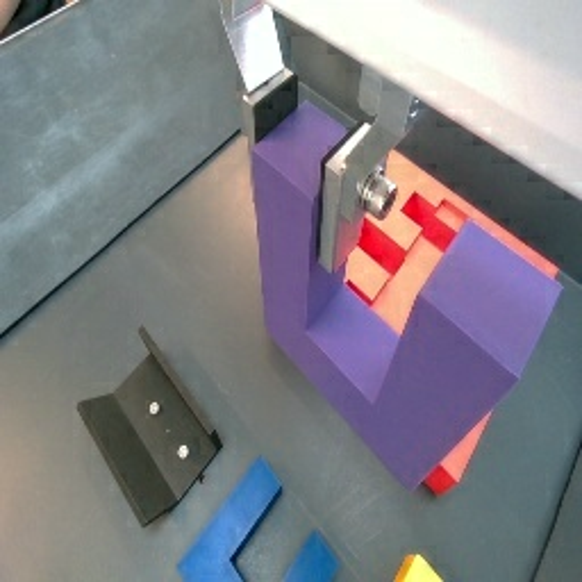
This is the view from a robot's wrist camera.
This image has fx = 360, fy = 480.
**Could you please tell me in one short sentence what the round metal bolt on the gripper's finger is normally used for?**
It is normally used to fasten parts together.

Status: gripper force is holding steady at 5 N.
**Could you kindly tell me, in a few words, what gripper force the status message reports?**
5 N

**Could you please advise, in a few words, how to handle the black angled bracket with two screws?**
Grip it gently by one edge

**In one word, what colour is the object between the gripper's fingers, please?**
Purple

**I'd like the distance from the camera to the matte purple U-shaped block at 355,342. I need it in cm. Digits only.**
16.7

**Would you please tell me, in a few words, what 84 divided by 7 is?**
It is 12

